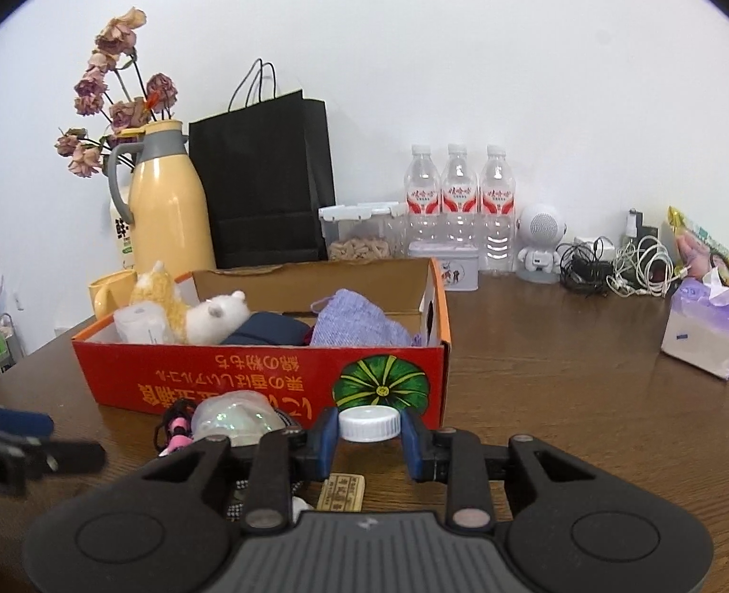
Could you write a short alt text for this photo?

A robot gripper with blue fingertips works at a brown table holding a red cardboard box of soft toys, a yellow jug and water bottles.

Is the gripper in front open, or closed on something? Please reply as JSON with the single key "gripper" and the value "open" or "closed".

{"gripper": "closed"}

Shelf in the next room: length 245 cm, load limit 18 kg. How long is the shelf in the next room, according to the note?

The shelf in the next room is 245 cm long.

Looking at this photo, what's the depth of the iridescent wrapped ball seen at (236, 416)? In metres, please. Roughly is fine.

0.17

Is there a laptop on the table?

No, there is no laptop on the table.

